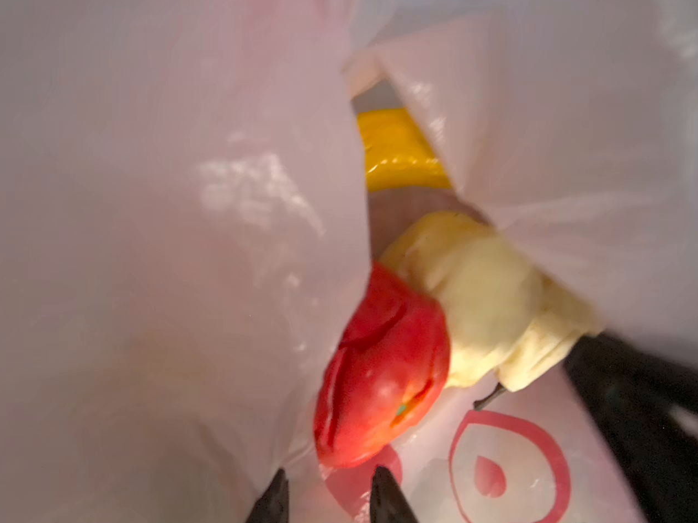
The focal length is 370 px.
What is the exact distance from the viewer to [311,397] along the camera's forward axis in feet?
0.413

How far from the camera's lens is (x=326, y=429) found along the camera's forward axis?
11.8 cm

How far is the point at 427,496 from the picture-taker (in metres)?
0.171

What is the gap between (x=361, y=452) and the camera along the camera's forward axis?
0.396 ft

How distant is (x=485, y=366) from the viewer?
14.2cm

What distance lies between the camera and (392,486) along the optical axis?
0.085 m

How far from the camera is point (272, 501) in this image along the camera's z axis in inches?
3.09
